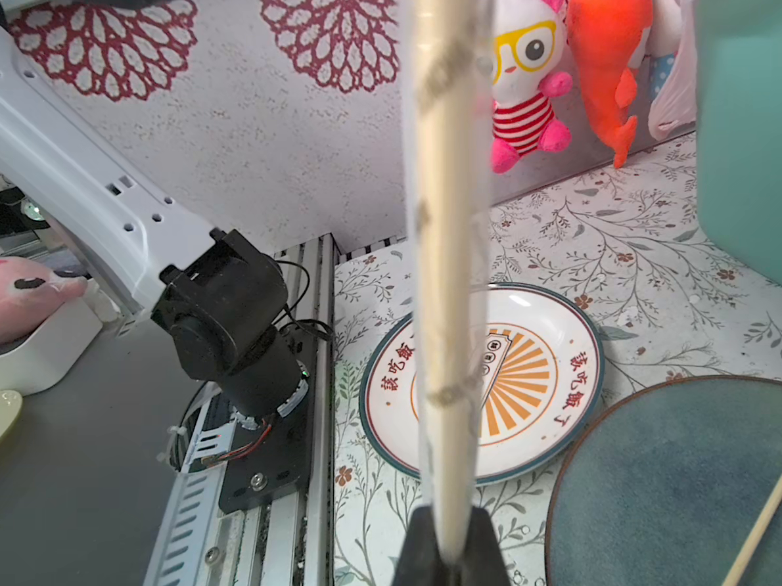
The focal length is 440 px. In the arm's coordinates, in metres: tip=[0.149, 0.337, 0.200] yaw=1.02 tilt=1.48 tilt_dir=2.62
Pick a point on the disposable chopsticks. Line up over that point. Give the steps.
Disposable chopsticks: pixel (443, 280)
Going straight down, the gripper lands: below the picture
Offset right in the picture ≈ 0.015 m
Offset up in the picture ≈ -0.004 m
Picture right, in the arm's axes = (cos(yaw), sin(yaw)) = (cos(1.02), sin(1.02)) = (0.523, 0.852)
Picture up, in the arm's axes = (-sin(yaw), cos(yaw)) = (-0.852, 0.523)
Move = offset right × picture right + offset up × picture up = 0.015 × (0.523, 0.852) + (-0.004) × (-0.852, 0.523) = (0.011, 0.011) m
Target = tip + move = (0.149, 0.337) + (0.011, 0.011) = (0.160, 0.348) m
Distance to move = √(0.011² + 0.011²) = 0.016 m
Lined up before the move (within 0.02 m)? 0.016 < 0.02, so yes
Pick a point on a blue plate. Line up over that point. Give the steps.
Blue plate: pixel (713, 478)
Going straight down, the gripper lands: below the picture
Offset right in the picture ≈ 0.112 m
Offset up in the picture ≈ 0.112 m
Picture right, in the arm's axes = (cos(yaw), sin(yaw)) = (cos(1.02), sin(1.02)) = (0.523, 0.852)
Picture up, in the arm's axes = (-sin(yaw), cos(yaw)) = (-0.852, 0.523)
Move = offset right × picture right + offset up × picture up = 0.112 × (0.523, 0.852) + 0.112 × (-0.852, 0.523) = (-0.037, 0.154) m
Target = tip + move = (0.149, 0.337) + (-0.037, 0.154) = (0.112, 0.491) m
Distance to move = √((-0.037)² + 0.154²) = 0.158 m
Lined up before the move (within 0.02 m)? 0.158 ≥ 0.02, so no
